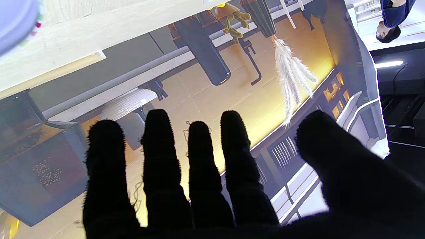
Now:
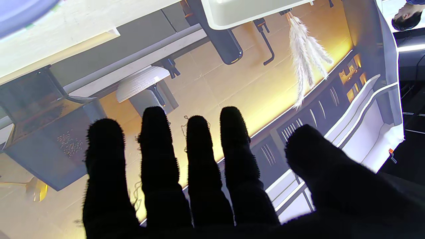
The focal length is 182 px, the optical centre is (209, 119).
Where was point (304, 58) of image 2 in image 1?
[290, 78]
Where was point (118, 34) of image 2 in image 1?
[104, 57]
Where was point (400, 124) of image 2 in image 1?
[384, 138]
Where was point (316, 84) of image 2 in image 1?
[302, 102]
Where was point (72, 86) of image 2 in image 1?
[52, 111]
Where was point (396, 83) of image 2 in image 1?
[377, 99]
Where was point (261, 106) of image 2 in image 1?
[250, 125]
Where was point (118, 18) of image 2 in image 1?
[104, 42]
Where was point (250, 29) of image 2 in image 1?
[237, 51]
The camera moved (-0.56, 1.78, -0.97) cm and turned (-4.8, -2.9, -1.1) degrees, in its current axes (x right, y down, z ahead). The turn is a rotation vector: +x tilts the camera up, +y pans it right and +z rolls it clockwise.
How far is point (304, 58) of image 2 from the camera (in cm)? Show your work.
Match in image 1: (290, 78)
Lens distortion: small
Without the rotation = (290, 78) rotated by (4.8, 2.9, 1.1) degrees = (304, 62)
Shift in y = 62 − 58 = 4 px, too small to triangulate
Depth by eye ≈ 71.8 cm
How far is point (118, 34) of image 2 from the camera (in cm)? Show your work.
Match in image 1: (104, 57)
Lens distortion: small
Without the rotation = (104, 57) rotated by (4.8, 2.9, 1.1) degrees = (114, 39)
Shift in y = 39 − 34 = 5 px, too small to triangulate
Depth by eye ≈ 45.9 cm
